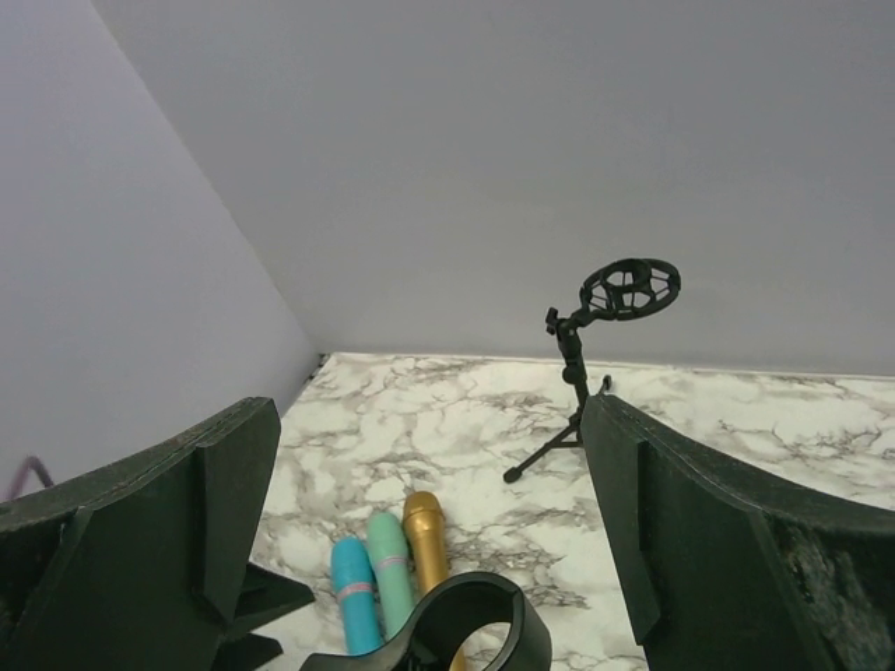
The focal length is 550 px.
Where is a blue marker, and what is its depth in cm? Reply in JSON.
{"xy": [350, 562], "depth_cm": 58.7}
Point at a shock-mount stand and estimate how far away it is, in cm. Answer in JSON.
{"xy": [629, 290], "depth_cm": 55.3}
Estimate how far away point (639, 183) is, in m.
0.581
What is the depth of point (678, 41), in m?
0.481
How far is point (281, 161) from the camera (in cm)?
75.7
